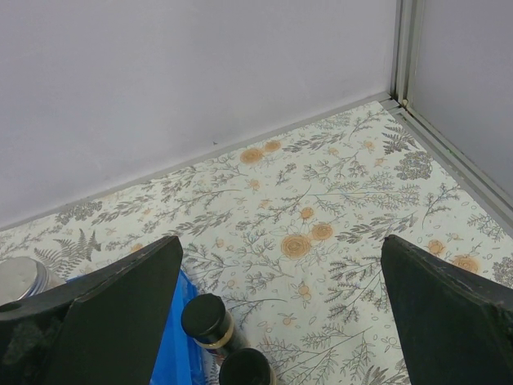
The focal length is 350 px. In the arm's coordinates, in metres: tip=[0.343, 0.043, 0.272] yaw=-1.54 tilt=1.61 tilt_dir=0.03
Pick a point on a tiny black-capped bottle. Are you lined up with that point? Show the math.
Tiny black-capped bottle: pixel (209, 326)
Where the gripper would land if lowered straight down: below the image
Gap right in the image ≈ -0.094 m
Gap up in the image ≈ 0.037 m
Image right, in the arm's axes = (cos(yaw), sin(yaw)) = (cos(-1.54), sin(-1.54)) = (0.031, -1.000)
Image up, in the arm's axes = (-sin(yaw), cos(yaw)) = (1.000, 0.031)
Move = gap right · image right + gap up · image up = -0.094 · (0.031, -1.000) + 0.037 · (1.000, 0.031) = (0.034, 0.095) m
Target = tip + move = (0.343, 0.043) + (0.034, 0.095) = (0.377, 0.138) m
Distance to move = √(0.034² + 0.095²) = 0.101 m
Lined up (within 0.02 m)? 0.101 ≥ 0.02, so no
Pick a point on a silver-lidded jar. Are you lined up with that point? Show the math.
Silver-lidded jar: pixel (19, 278)
Where the gripper would land if lowered straight down: below the image
Gap right in the image ≈ -0.257 m
Gap up in the image ≈ 0.069 m
Image right, in the arm's axes = (cos(yaw), sin(yaw)) = (cos(-1.54), sin(-1.54)) = (0.031, -1.000)
Image up, in the arm's axes = (-sin(yaw), cos(yaw)) = (1.000, 0.031)
Move = gap right · image right + gap up · image up = -0.257 · (0.031, -1.000) + 0.069 · (1.000, 0.031) = (0.061, 0.259) m
Target = tip + move = (0.343, 0.043) + (0.061, 0.259) = (0.404, 0.302) m
Distance to move = √(0.061² + 0.259²) = 0.266 m
Lined up (within 0.02 m)? 0.266 ≥ 0.02, so no
